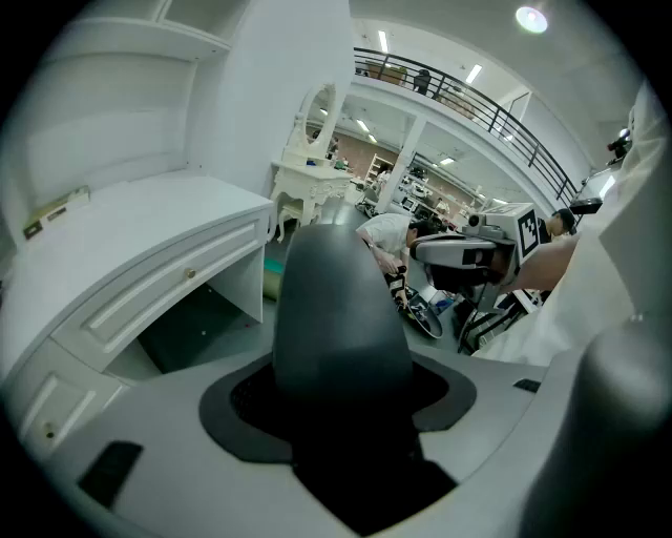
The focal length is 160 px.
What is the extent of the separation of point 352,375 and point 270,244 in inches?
59.12

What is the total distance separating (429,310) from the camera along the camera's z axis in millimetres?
1364

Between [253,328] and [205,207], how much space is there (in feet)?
2.42

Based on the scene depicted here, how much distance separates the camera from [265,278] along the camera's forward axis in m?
1.00

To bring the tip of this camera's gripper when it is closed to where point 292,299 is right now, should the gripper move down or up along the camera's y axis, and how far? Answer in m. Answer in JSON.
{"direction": "up", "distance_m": 0.035}

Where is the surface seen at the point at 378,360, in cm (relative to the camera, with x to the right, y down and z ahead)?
(2.1, 4.7, 7.2)

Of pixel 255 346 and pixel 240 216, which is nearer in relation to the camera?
pixel 240 216

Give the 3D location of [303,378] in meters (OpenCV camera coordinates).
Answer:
(-0.015, 0.052, 0.065)

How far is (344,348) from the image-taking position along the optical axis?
0.234 feet

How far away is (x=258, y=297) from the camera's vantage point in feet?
2.44

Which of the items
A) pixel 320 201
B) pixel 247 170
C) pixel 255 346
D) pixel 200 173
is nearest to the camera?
pixel 200 173

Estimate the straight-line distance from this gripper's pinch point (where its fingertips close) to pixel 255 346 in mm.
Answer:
879

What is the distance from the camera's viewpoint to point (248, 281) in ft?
2.30

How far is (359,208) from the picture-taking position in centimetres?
304.4

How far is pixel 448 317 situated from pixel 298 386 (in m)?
1.92

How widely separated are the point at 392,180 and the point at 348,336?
3.36 m

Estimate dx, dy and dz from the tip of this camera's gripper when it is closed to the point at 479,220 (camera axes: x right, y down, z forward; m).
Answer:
(0.209, -0.127, 0.078)

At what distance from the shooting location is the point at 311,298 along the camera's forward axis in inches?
3.42

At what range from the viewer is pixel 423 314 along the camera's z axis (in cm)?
127.2

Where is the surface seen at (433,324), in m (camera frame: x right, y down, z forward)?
(0.899, 0.522, 1.303)

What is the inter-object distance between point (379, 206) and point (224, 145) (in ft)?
9.69

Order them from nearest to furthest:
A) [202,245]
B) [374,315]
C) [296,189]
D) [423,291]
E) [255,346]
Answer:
[374,315] → [202,245] → [255,346] → [296,189] → [423,291]

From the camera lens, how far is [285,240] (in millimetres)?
1523

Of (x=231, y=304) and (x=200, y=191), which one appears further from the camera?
(x=231, y=304)

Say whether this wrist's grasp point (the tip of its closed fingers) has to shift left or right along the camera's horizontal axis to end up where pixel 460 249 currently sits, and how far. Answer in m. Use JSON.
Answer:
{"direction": "right", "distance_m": 0.143}

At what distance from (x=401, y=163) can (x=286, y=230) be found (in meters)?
2.50
